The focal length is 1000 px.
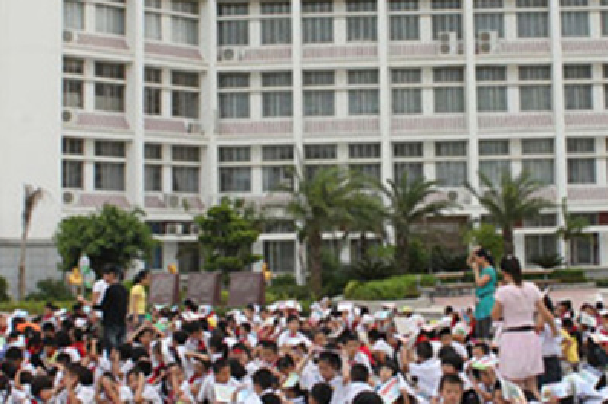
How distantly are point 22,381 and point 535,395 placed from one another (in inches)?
193

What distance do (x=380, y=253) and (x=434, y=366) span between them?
2494cm

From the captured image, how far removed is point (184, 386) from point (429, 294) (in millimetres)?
21679

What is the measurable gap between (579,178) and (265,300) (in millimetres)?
19286

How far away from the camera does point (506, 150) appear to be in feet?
142

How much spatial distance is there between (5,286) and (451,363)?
32.0 meters

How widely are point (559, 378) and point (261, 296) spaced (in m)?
18.5

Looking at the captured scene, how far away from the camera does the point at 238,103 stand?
44170mm

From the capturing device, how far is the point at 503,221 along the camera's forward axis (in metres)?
36.3

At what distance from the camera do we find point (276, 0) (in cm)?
4395

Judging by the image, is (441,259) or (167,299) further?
(441,259)

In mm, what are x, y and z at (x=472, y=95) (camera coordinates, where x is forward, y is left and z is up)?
(42839, -7286, 4602)

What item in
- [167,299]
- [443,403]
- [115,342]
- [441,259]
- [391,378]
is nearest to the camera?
[443,403]

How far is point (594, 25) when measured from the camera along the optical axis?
4339 cm

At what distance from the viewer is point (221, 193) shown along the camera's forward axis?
43751mm

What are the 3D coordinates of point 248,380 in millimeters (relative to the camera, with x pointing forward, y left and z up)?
(8257, 445, -1453)

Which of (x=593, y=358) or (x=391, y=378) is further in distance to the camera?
(x=593, y=358)

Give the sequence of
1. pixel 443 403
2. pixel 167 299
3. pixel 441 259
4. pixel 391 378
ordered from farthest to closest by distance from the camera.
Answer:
pixel 441 259
pixel 167 299
pixel 391 378
pixel 443 403

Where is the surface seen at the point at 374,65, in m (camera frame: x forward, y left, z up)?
(43.47, -3.08, 5.99)

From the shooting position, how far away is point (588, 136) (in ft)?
142

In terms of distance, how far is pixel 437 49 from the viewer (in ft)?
142

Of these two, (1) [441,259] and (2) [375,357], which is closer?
(2) [375,357]

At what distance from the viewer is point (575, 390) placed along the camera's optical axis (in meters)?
7.50
